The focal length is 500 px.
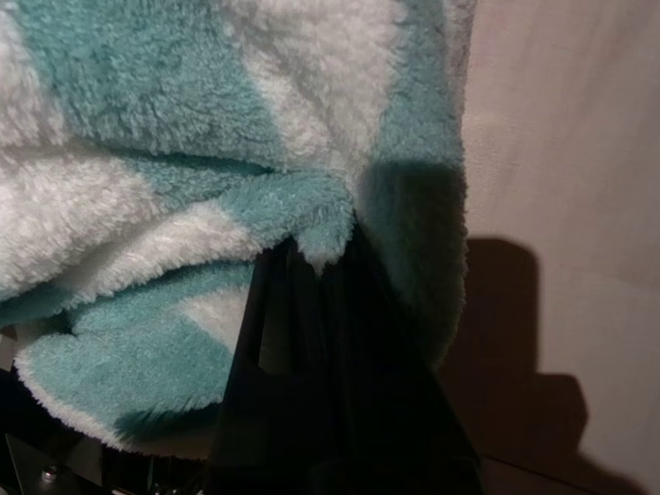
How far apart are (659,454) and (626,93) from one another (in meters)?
0.121

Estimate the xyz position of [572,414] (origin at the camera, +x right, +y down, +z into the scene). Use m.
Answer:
(0.082, 0.057, 0.182)

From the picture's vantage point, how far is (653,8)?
170 mm

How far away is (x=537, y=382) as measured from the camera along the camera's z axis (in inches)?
7.14

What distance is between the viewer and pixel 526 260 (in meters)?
0.177

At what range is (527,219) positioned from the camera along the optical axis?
0.176m

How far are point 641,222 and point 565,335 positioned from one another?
44mm

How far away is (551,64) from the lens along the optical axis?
17.2cm

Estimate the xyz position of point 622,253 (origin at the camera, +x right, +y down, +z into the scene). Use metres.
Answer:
(0.095, 0.002, 0.176)

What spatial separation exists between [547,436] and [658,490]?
0.040 m

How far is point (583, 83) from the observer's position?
0.172 meters

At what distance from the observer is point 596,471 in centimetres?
18.5

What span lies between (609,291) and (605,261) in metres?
0.010

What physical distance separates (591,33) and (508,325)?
99mm

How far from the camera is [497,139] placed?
17.4 centimetres

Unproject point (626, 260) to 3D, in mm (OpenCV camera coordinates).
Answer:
(97, 4, 176)

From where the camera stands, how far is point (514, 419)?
0.603 feet

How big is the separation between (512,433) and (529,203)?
3.18 inches
